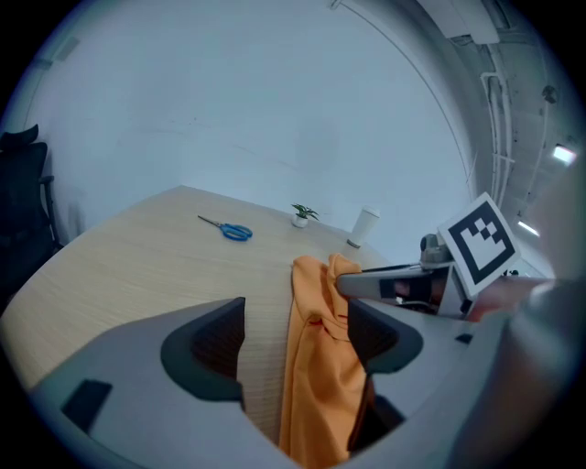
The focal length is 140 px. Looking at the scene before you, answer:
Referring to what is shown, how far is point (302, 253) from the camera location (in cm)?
36.1

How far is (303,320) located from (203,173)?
25.12 inches

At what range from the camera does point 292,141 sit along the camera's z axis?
0.538 m

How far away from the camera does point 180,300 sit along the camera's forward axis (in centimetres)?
12.9

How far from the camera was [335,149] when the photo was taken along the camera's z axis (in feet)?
1.967

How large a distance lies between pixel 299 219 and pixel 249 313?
0.405 metres

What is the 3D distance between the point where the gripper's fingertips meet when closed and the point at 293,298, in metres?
0.112

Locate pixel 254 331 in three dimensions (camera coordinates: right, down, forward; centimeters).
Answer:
(-4.8, 11.4, 13.9)

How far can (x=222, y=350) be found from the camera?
68 mm

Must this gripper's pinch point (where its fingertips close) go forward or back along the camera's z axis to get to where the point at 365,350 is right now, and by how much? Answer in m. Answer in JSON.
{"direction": "back", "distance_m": 0.036}

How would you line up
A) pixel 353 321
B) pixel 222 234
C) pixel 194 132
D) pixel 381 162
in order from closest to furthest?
1. pixel 353 321
2. pixel 222 234
3. pixel 194 132
4. pixel 381 162

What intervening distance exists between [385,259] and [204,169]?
3.066 ft

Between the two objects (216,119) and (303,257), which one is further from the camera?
(216,119)

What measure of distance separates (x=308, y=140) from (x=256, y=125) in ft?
0.759

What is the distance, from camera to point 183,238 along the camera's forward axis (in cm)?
22.6

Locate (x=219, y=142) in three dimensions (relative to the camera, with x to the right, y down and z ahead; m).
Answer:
(-0.309, -0.373, 0.462)

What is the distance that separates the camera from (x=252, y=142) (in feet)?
1.639

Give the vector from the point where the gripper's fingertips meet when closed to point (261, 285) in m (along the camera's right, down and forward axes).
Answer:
(-0.062, 0.029, 0.100)

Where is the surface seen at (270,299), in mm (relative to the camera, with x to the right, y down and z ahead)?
(-37, 97, 192)

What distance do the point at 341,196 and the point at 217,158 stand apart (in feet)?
2.066

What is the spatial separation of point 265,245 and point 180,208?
26.7cm

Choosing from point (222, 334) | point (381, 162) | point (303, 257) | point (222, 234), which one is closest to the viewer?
point (222, 334)

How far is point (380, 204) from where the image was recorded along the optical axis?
0.832 metres

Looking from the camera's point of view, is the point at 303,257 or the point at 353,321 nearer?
the point at 353,321

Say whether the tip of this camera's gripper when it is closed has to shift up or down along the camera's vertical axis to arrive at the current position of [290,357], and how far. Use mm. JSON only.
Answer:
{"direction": "down", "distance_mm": 80}

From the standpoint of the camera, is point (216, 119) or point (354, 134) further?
point (354, 134)

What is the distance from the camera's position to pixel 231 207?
465 mm
